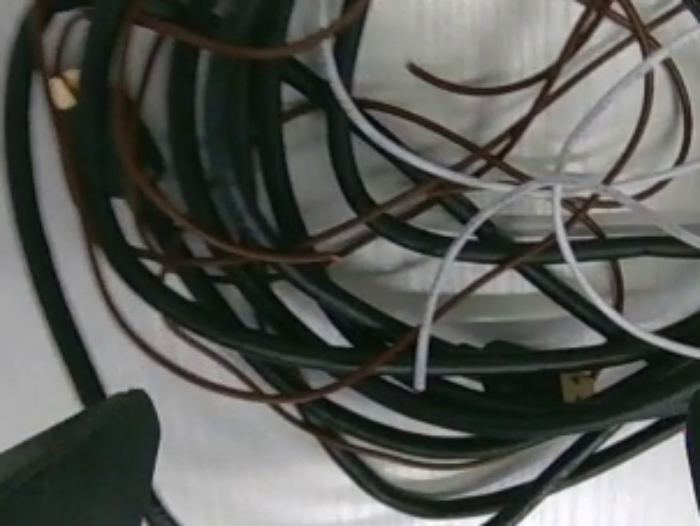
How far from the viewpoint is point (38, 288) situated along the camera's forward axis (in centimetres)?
19.7

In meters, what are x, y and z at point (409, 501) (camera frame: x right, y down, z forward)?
(0.014, 0.060, 0.224)

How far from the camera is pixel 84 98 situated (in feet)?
0.55

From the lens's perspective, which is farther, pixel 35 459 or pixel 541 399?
pixel 541 399

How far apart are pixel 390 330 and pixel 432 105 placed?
0.161 feet

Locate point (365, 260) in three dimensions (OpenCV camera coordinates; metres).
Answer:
(0.003, 0.000, 0.205)

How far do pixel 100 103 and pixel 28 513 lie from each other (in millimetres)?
87

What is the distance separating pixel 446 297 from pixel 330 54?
6.4cm

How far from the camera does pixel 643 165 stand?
0.658ft

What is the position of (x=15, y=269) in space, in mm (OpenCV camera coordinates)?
(-73, 2, 200)

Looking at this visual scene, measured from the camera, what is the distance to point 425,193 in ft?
0.63

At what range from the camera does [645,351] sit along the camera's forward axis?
0.667 ft

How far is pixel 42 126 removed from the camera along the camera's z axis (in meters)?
0.19

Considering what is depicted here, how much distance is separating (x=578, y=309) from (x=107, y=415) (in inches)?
4.45

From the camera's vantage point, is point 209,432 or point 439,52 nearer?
point 439,52

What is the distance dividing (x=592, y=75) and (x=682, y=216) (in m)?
0.04

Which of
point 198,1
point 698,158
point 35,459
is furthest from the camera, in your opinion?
point 698,158

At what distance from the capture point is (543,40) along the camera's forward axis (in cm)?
19.0

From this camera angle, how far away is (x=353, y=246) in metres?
0.20

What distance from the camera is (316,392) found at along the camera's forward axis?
20.2 cm

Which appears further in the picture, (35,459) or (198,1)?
(198,1)

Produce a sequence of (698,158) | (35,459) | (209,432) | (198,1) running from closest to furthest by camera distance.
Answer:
(35,459) < (198,1) < (698,158) < (209,432)

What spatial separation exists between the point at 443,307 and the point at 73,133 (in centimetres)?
8.3
